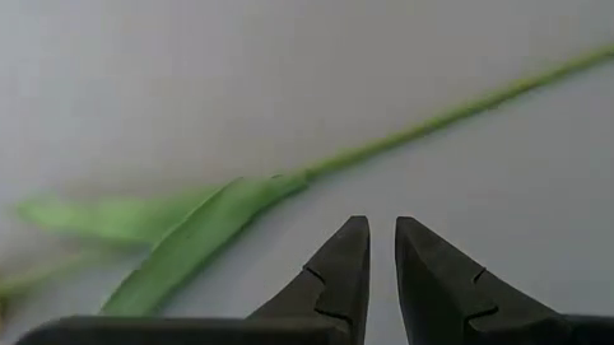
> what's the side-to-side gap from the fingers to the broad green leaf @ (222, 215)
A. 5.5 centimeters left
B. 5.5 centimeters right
A.
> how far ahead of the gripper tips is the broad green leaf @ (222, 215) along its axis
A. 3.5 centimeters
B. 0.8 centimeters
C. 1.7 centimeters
A.
